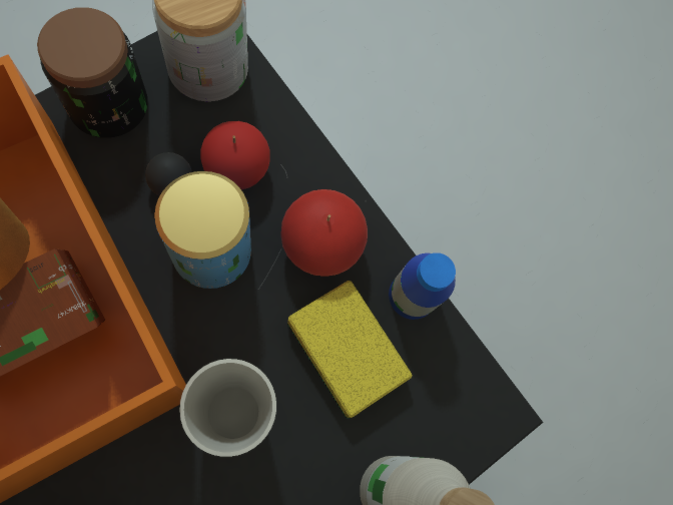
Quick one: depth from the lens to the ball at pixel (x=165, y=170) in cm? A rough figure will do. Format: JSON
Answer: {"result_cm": 61}
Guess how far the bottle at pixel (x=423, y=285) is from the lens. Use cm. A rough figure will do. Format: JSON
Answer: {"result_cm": 55}
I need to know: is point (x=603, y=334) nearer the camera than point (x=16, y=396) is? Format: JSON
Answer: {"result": false}
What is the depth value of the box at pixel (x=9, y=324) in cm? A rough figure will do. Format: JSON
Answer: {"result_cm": 52}
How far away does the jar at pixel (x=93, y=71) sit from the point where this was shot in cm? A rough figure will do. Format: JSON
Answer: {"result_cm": 55}
